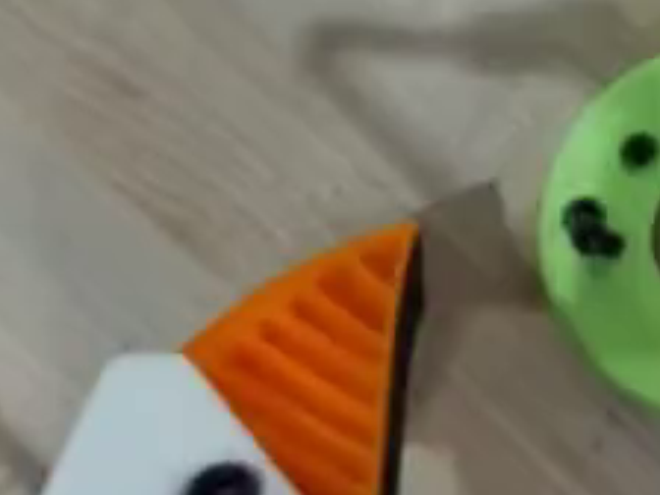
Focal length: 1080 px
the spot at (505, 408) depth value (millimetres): 270
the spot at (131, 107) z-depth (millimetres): 280
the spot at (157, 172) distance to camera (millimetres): 281
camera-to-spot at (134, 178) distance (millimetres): 283
